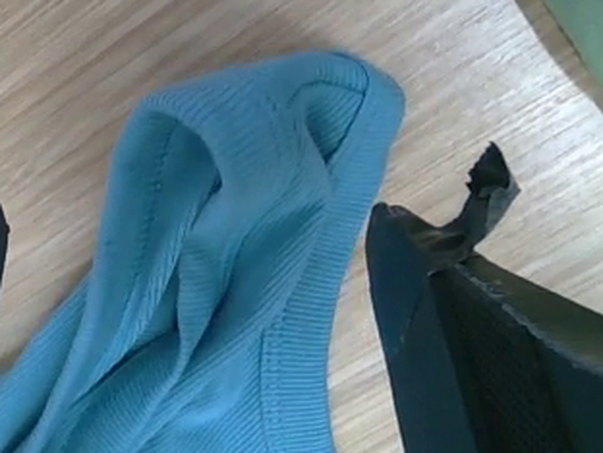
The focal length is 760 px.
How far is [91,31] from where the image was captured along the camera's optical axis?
0.640 feet

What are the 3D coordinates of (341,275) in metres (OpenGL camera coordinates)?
(0.010, -0.013, -0.215)

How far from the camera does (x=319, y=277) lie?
0.21m

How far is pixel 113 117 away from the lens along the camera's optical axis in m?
0.20

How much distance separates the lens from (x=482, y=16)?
0.20 m

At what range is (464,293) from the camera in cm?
10.6

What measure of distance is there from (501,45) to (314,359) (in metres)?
0.10

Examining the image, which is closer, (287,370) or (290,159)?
(290,159)

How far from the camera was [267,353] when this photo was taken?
0.727 feet

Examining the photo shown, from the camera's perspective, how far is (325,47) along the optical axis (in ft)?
0.65

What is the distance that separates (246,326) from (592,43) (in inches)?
4.33

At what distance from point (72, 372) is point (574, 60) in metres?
0.16

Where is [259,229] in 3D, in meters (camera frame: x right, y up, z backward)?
(-0.011, -0.001, -0.198)

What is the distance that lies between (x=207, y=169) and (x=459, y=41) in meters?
0.07

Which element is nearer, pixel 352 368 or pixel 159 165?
pixel 159 165

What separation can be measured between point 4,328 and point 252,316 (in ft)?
0.25

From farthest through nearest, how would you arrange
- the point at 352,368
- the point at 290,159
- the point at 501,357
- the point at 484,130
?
the point at 352,368
the point at 484,130
the point at 290,159
the point at 501,357

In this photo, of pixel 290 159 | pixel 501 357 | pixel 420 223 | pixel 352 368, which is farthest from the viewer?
pixel 352 368

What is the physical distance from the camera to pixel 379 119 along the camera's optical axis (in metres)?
0.20

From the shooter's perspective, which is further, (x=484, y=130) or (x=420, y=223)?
(x=484, y=130)

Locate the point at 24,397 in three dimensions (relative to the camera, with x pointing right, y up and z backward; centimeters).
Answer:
(-8.0, -5.0, -21.7)

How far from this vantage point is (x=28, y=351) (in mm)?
217
